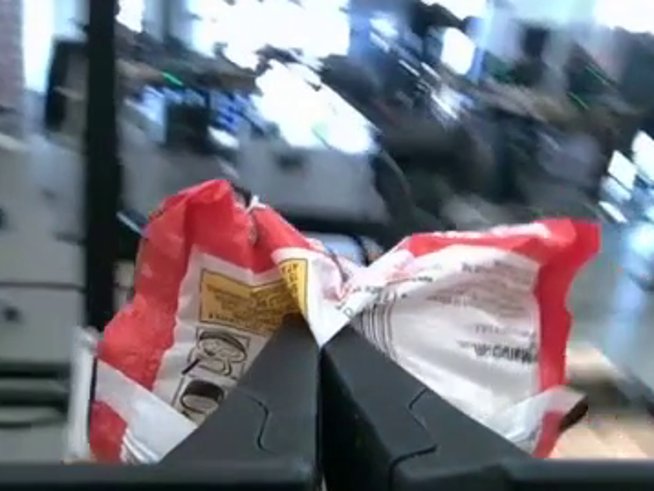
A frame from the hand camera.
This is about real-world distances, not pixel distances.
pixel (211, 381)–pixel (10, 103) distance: 4018 millimeters.
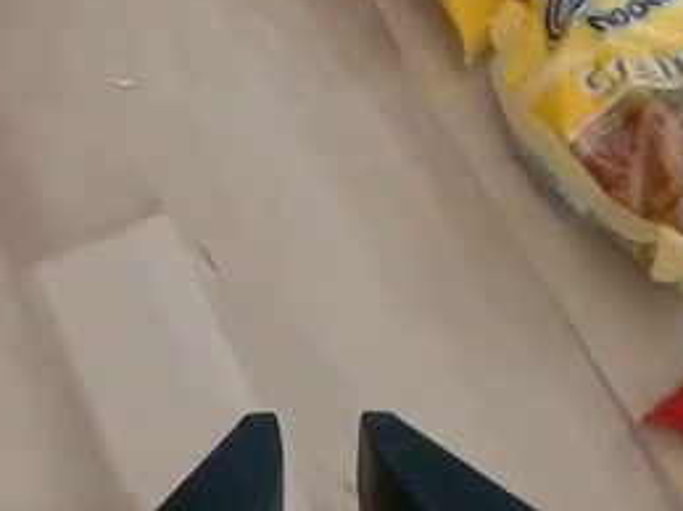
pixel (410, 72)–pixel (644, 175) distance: 85 millimeters.
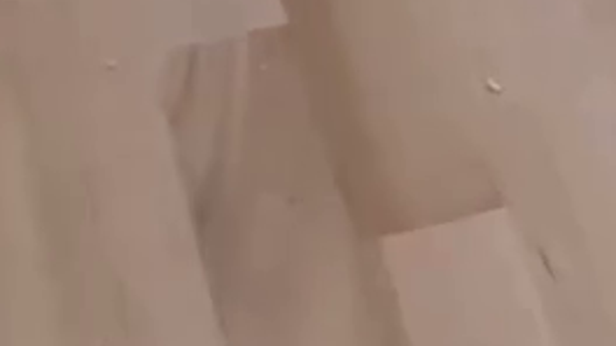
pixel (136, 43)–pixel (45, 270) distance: 82 millimeters.
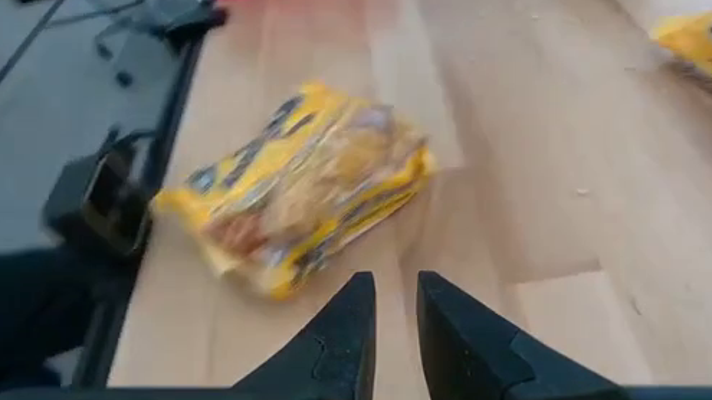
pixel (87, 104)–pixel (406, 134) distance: 2138 millimeters.
